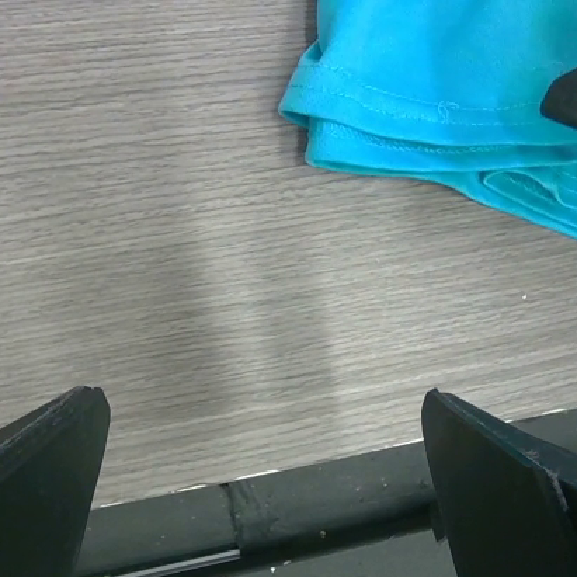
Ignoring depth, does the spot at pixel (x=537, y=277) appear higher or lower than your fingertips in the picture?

Higher.

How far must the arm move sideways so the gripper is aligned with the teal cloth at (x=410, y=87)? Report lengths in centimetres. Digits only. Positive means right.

+5.7

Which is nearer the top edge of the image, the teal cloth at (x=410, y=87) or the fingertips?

The teal cloth at (x=410, y=87).

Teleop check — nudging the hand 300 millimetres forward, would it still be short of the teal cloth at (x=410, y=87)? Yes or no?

No.

